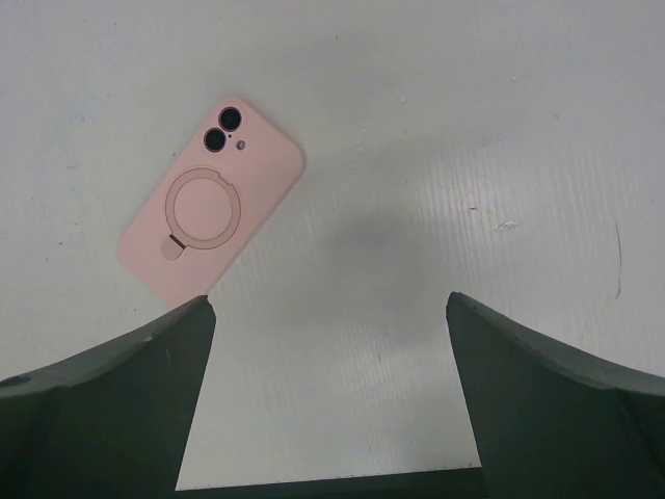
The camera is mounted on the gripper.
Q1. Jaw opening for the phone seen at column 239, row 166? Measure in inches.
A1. about 2.9 inches

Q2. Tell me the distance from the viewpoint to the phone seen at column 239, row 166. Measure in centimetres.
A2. about 27.4 centimetres

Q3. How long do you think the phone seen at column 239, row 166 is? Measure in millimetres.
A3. about 150 millimetres

